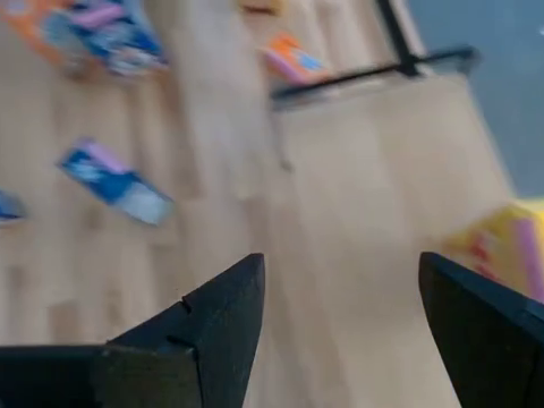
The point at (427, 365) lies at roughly 0.293 meters from the camera.
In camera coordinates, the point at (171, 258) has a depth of 0.497 meters.
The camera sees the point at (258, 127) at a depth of 0.535 meters.
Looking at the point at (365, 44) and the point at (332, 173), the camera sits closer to the point at (332, 173).
